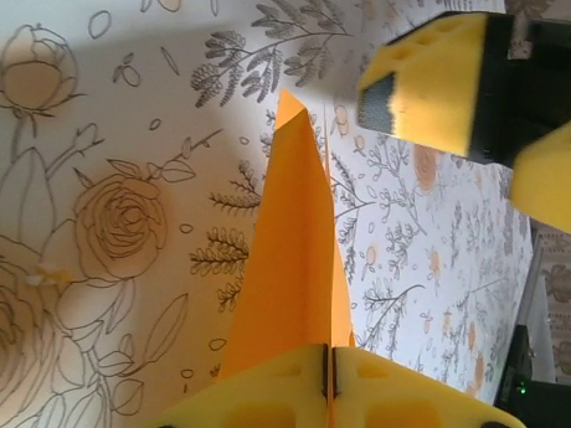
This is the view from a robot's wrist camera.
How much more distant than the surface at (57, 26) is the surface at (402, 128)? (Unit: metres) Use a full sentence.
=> The surface at (402, 128) is more remote from the camera than the surface at (57, 26) by 0.071 meters.
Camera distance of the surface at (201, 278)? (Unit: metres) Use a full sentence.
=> The estimated depth of the surface at (201, 278) from the camera is 0.144 meters.
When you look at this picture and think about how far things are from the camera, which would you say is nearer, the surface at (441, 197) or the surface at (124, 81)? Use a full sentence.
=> In the comparison between the surface at (441, 197) and the surface at (124, 81), the closer to the camera is the surface at (124, 81).
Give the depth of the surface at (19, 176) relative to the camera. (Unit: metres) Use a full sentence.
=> The surface at (19, 176) sits 0.103 meters from the camera.
